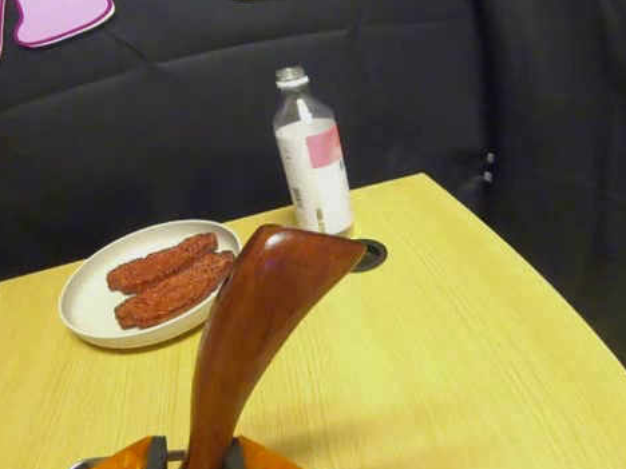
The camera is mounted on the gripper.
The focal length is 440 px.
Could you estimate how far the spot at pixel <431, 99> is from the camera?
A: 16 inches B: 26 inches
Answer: B
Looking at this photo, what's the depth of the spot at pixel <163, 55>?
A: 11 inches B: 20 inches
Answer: B
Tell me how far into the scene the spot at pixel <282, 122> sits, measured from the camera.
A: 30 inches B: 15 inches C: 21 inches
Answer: B
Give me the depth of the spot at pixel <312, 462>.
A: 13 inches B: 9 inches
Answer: B
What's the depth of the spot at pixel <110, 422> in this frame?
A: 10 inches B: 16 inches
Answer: A
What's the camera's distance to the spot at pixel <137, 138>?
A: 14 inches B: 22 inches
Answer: B
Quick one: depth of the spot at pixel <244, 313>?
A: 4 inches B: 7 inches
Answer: A
